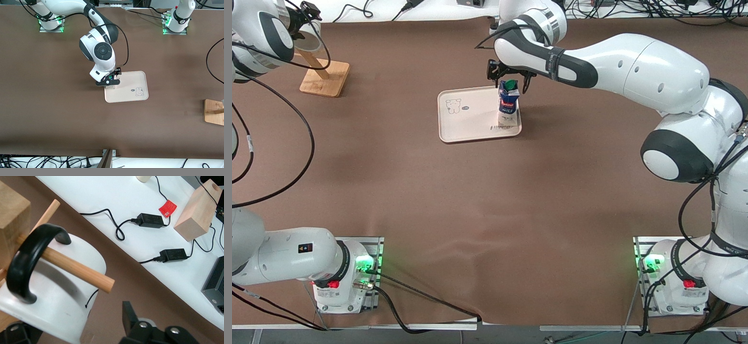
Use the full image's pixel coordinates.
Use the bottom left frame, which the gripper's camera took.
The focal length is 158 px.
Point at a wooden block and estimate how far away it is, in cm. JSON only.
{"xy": [199, 214], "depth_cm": 66.6}
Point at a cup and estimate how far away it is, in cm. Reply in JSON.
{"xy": [53, 291], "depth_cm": 12.4}
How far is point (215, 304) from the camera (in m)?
0.612
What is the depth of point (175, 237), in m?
0.686
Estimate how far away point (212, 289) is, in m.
0.593
